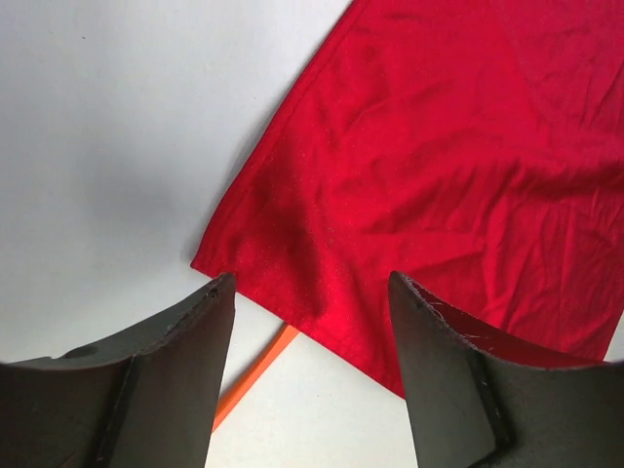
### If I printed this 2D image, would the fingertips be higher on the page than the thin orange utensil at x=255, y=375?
yes

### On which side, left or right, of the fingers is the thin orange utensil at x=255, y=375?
left

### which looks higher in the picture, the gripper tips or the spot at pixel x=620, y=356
the gripper tips

